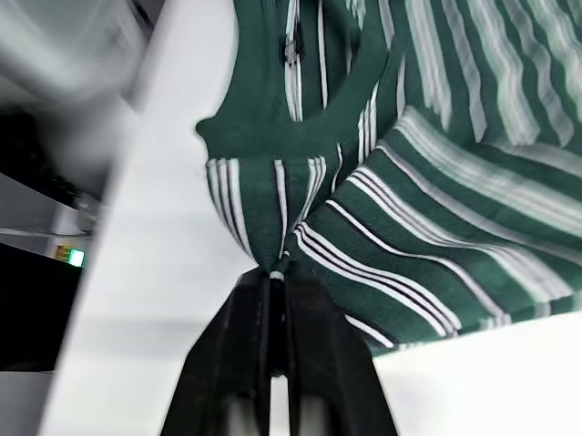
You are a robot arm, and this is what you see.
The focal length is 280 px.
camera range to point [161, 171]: 7.1 in
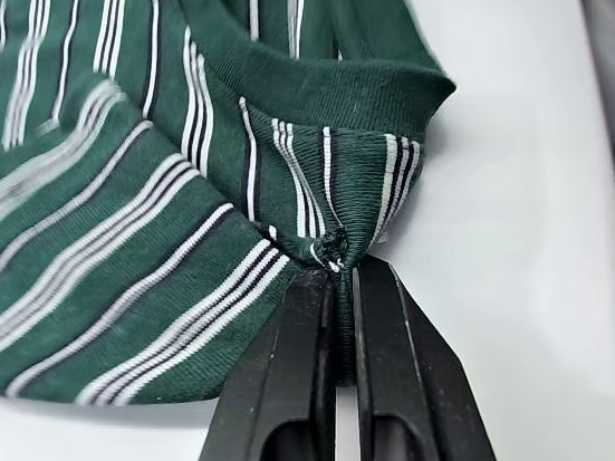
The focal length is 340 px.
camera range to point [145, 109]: 5.8 in
